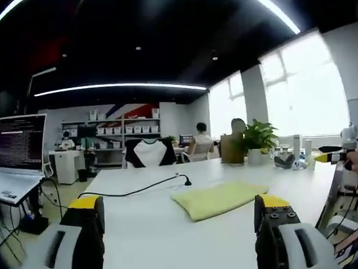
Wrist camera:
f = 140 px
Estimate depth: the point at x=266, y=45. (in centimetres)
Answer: 201 cm
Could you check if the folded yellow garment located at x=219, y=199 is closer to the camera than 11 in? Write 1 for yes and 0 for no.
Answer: 0
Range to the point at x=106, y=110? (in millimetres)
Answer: 5002 mm
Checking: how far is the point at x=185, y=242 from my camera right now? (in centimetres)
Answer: 25 cm
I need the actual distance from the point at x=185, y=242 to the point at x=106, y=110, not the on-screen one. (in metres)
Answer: 5.74 m
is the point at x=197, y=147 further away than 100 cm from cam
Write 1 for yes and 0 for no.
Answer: 1
